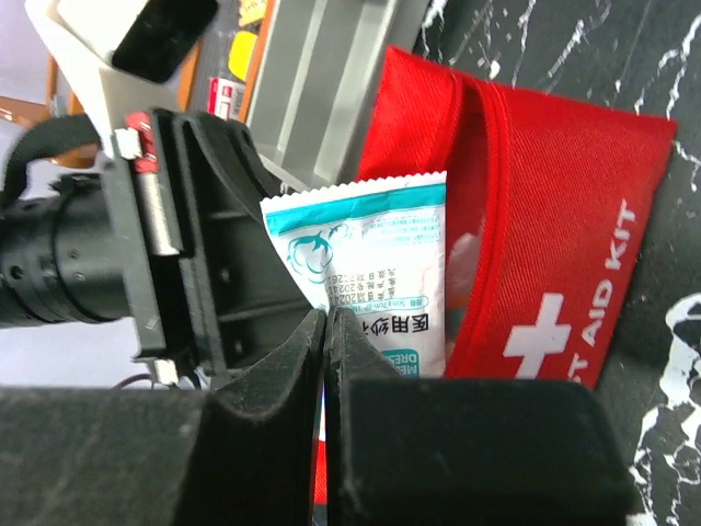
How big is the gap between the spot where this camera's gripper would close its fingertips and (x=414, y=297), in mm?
31

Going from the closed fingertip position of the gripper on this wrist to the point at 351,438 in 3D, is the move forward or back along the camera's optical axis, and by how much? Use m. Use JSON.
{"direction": "back", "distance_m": 0.118}

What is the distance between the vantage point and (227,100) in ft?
1.399

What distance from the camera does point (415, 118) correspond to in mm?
147

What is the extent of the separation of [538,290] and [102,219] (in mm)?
167

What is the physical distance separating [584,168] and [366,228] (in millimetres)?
85

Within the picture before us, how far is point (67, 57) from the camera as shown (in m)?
0.140

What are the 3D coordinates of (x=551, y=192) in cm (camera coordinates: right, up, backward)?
(7.1, 2.6, -15.1)

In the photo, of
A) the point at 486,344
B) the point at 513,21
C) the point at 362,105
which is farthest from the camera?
the point at 362,105

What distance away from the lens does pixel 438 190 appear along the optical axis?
5.48 inches

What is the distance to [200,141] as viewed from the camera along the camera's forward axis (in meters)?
0.151

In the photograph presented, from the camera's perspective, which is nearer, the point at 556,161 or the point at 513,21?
the point at 556,161

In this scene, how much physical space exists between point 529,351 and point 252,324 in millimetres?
110

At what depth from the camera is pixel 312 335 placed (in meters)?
0.110

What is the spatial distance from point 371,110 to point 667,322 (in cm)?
20.7

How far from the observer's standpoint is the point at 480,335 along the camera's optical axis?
0.514ft

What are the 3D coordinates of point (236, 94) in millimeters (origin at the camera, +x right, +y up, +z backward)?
(-114, 170, -424)

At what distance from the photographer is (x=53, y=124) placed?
0.154 metres

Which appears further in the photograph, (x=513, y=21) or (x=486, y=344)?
(x=513, y=21)

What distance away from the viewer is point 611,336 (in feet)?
0.672

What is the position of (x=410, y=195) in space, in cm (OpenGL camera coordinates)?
(1.9, 2.3, -13.8)

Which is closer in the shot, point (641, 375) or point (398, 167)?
point (398, 167)

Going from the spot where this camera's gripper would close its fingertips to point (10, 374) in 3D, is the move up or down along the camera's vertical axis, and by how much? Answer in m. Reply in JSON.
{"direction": "down", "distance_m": 0.128}

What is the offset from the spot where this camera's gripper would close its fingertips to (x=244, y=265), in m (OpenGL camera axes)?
(-0.034, 0.017, -0.021)

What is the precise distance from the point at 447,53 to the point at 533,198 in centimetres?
16.6

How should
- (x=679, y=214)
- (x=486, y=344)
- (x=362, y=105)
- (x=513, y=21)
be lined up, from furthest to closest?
(x=362, y=105)
(x=513, y=21)
(x=679, y=214)
(x=486, y=344)

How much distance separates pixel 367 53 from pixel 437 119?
0.209 m
